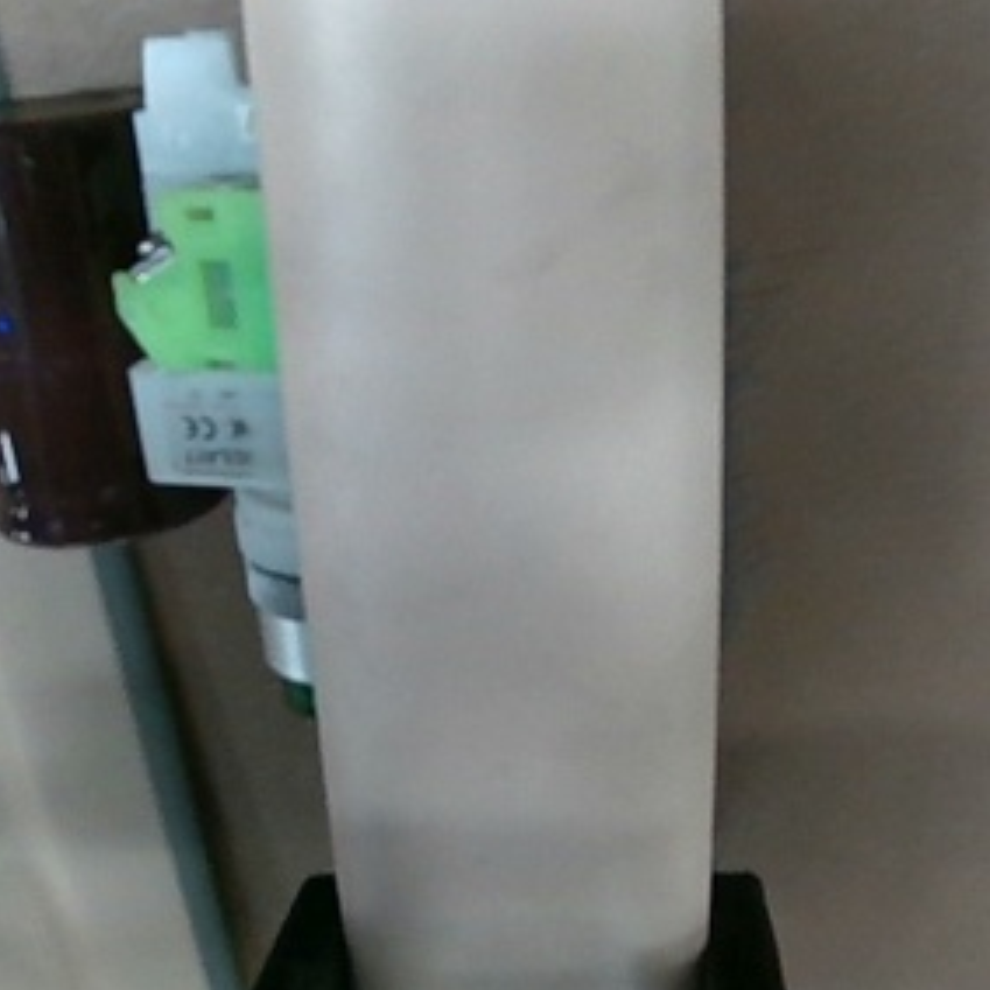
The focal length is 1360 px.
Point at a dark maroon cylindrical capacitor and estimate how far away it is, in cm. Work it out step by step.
Location: (33, 201)
Opposite edges: (19, 104), (114, 541)
Apparent size = √((114 - 19)² + (541 - 104)²) = 447 px
Real size ≈ 5.3 cm
Depth = focal length × real size / apparent size = 1360 × 5.3 / 447 = 16.1 cm
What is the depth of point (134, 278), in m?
0.143
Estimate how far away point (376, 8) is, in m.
0.099
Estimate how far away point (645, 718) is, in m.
0.122
